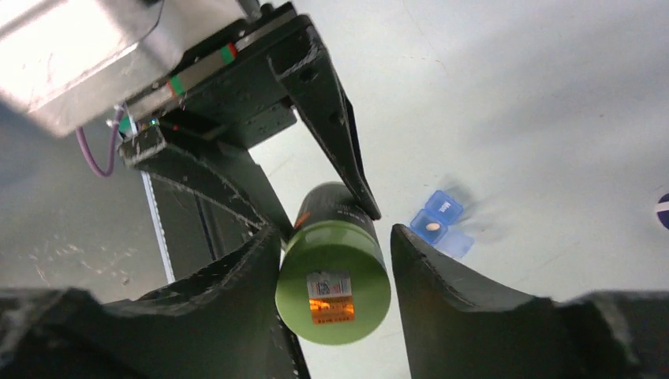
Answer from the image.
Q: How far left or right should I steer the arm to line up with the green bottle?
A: left by 0.1 cm
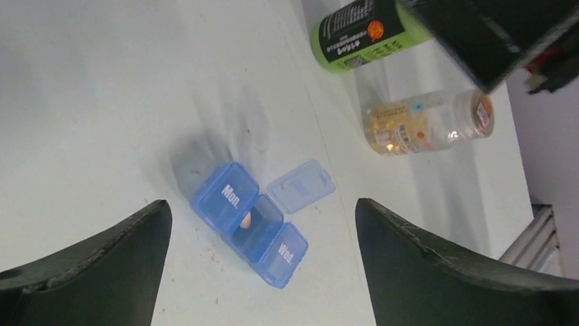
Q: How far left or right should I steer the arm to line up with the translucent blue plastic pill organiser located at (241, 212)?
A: left by 1.4 cm
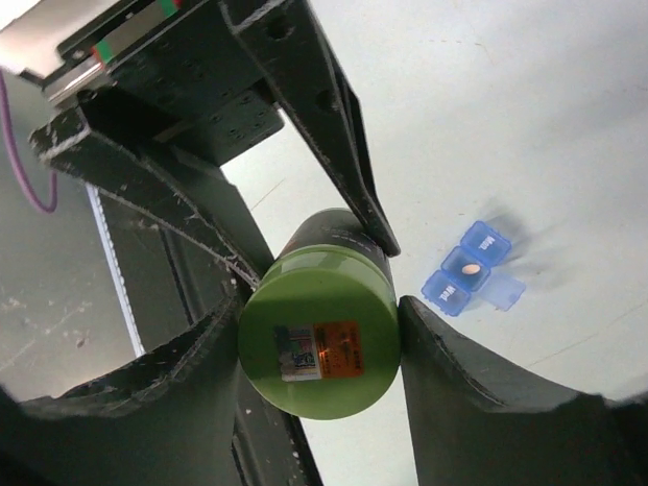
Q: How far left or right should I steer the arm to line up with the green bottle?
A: left by 0.1 cm
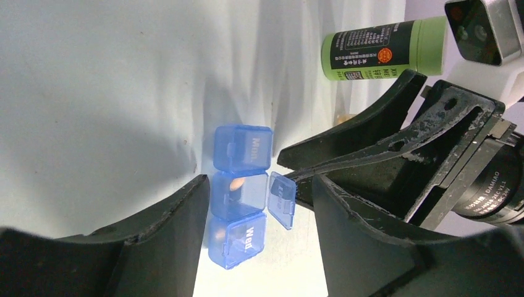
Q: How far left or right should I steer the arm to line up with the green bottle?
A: right by 10.2 cm
